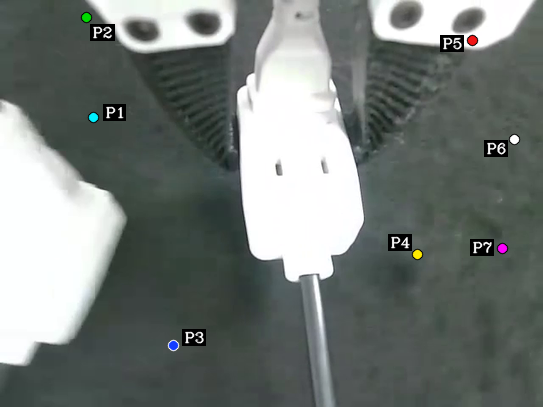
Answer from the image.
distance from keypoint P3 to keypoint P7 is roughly 12 centimetres
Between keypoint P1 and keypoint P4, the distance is 14 centimetres.
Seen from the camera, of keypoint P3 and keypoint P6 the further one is keypoint P6.
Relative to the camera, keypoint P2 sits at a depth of 19 centimetres.
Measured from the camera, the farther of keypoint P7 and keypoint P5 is keypoint P7.
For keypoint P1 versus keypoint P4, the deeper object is keypoint P1.
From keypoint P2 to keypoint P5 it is 19 centimetres.
